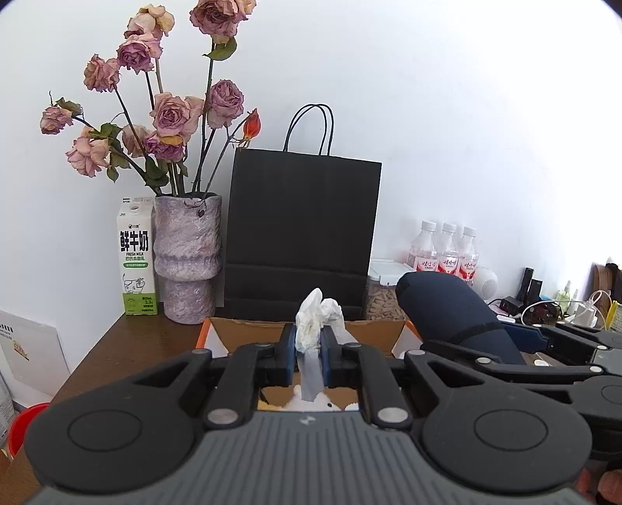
camera depth of the point at (240, 175) = 465 mm.
the point at (420, 145) distance to camera = 578 mm.
closer to viewer the point at (394, 384) vs the point at (223, 142) = The point at (394, 384).
range to the point at (448, 306) = 169 mm.
farther from viewpoint the point at (216, 91) vs the point at (231, 330) = The point at (231, 330).
estimated 3D distance, the point at (394, 384) to the point at (231, 330) = 385 mm.
